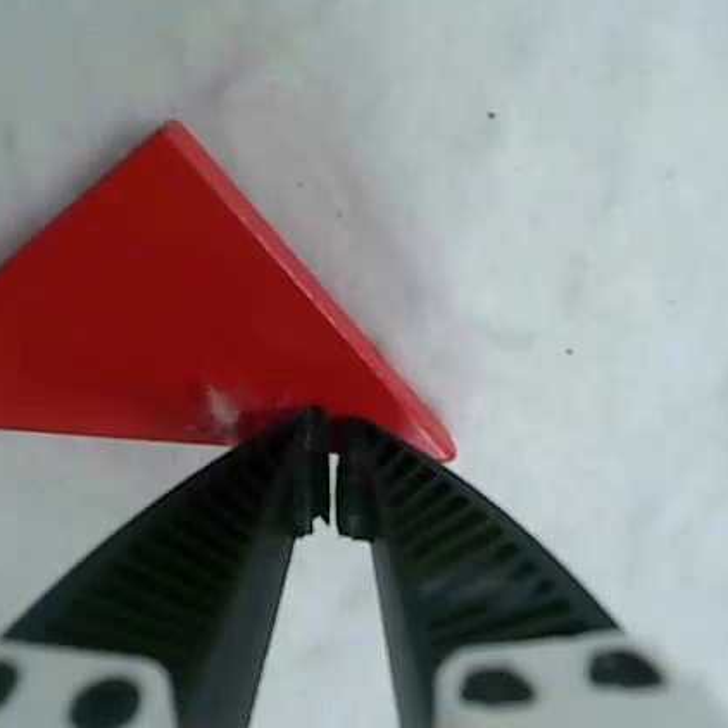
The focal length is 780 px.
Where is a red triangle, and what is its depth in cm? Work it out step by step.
Location: (159, 316)
Edge pixels: (146, 438), (170, 123)
Apparent size = √((170 − 146)² + (438 − 123)²) = 316 px
Real size ≈ 4.8 cm
Distance from the camera = focal length × real size / apparent size = 780 × 4.8 / 316 = 11.8 cm
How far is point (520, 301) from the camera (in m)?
0.125
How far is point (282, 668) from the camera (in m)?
0.146
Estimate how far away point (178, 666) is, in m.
0.076
